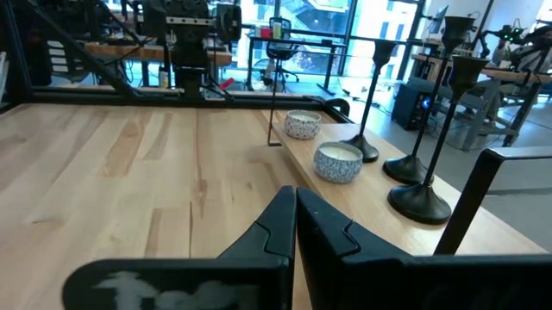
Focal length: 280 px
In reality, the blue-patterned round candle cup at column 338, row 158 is 0.057 m wide.
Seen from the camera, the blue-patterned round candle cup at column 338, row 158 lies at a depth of 0.366 m.
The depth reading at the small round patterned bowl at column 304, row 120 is 0.461 m.
